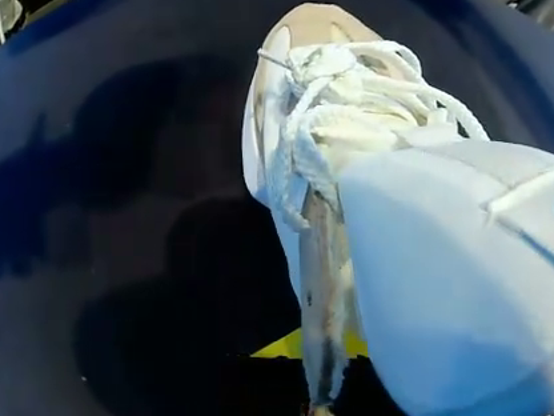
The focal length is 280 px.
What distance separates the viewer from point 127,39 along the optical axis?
191 mm

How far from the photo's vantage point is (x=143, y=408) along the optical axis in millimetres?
145

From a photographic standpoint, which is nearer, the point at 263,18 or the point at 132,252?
the point at 132,252

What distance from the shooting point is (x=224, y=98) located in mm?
183

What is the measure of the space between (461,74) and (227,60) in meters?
0.21

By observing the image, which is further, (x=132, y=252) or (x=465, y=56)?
(x=465, y=56)

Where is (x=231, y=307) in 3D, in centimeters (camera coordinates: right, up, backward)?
(-2.9, -5.9, -16.1)

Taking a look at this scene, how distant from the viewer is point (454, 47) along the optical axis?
20.5 cm

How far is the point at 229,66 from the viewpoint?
188 mm

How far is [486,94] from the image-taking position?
0.651 feet

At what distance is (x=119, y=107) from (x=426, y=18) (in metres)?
0.29

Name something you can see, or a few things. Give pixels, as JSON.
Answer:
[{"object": "white tongue", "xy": [498, 279]}, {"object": "shoe", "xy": [325, 119]}]

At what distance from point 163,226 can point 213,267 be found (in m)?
0.04

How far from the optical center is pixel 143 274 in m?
0.16

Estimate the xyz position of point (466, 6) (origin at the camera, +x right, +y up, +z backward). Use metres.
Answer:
(0.220, 0.261, -0.223)

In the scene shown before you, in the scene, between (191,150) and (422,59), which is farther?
(422,59)

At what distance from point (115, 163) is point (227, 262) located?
10.6cm

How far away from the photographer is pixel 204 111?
0.594 ft
